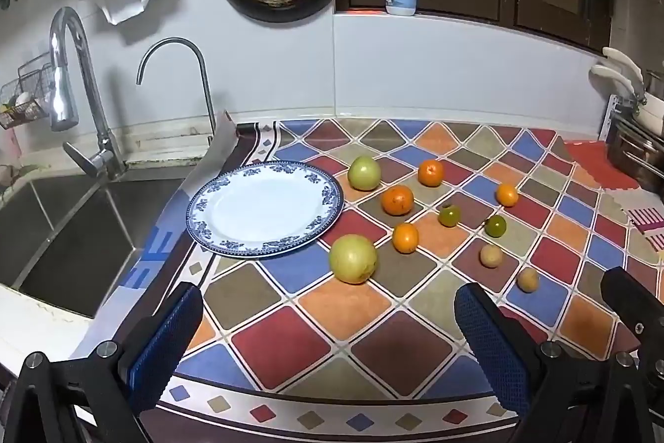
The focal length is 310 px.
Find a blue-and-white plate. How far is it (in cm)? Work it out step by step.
Position in the image: (253, 211)
Edges: (186, 223), (342, 195)
Size in the image = √((342 - 186)² + (223 - 195)²) = 158 px
Actual size ≈ 21.5 cm
Depth = focal length · actual size / size in the image = 310 · 21.5 / 158 = 42.2 cm
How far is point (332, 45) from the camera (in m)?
0.519
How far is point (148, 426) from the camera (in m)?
0.168
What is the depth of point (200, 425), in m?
0.178
